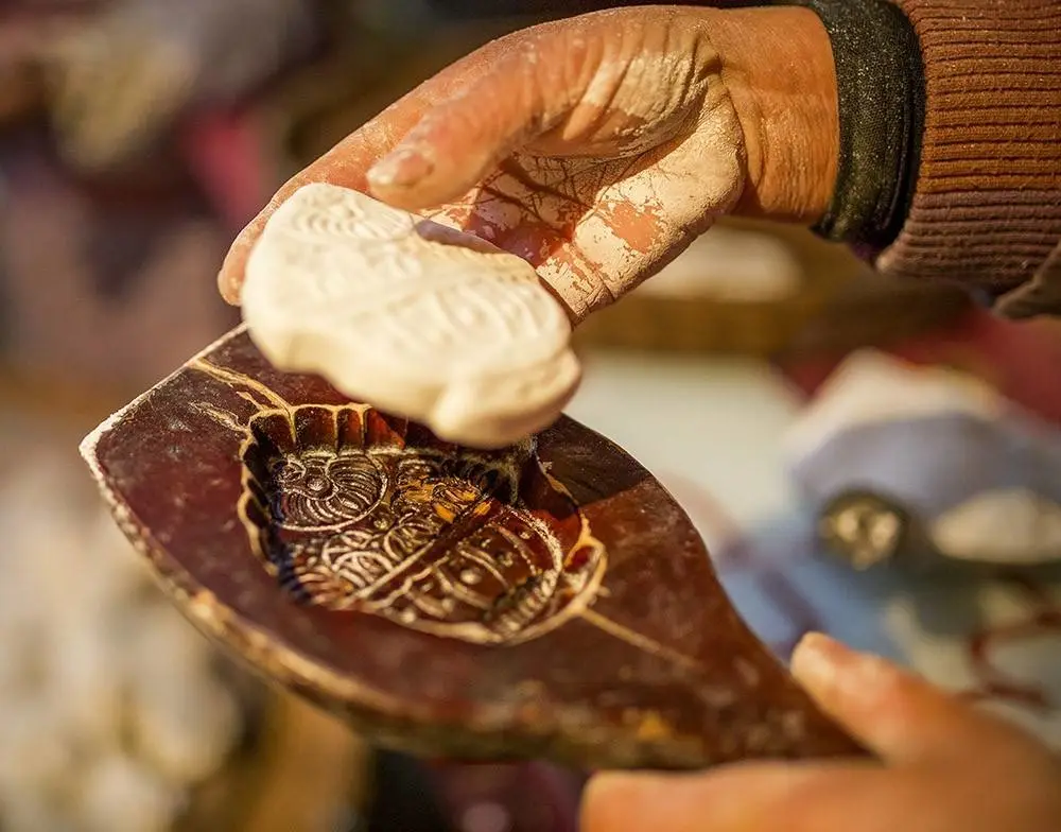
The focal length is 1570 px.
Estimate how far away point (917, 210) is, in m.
0.415
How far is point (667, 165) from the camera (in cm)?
39.6
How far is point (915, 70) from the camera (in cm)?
41.2
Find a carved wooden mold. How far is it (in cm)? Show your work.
Location: (444, 577)
Edge pixels: (88, 439), (857, 747)
Span in pixels = sqrt((857 - 88)^2 + (747 - 439)^2) = 828 px
Real span ≈ 18.0 cm
Distance from the camera = focal length * real span / span in pixels = 1570 * 18.0 / 828 = 34.1 cm
